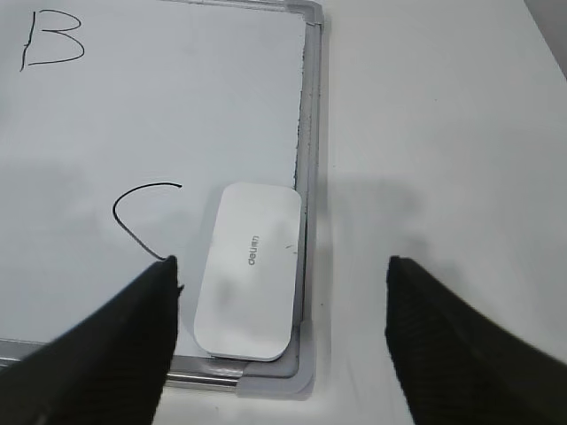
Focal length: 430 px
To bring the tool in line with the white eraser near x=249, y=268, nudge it left.
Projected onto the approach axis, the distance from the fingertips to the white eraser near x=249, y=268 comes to 0.144 metres.
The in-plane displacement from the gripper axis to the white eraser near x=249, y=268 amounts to 0.019 metres left and 0.090 metres down.
